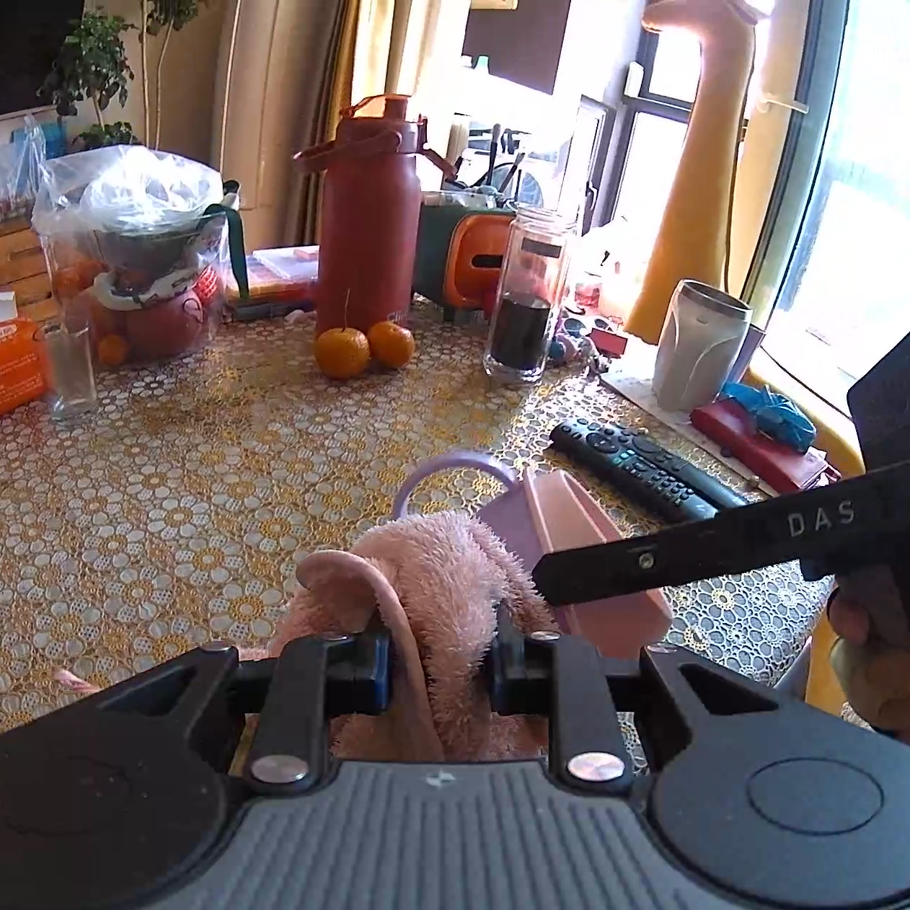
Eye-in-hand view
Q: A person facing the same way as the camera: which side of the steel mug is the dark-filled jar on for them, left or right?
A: left
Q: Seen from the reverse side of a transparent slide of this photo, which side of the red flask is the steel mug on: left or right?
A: left
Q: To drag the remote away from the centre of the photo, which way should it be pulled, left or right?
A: right
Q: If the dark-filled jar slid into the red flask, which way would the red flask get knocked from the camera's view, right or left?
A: left
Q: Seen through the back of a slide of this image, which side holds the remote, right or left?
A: left
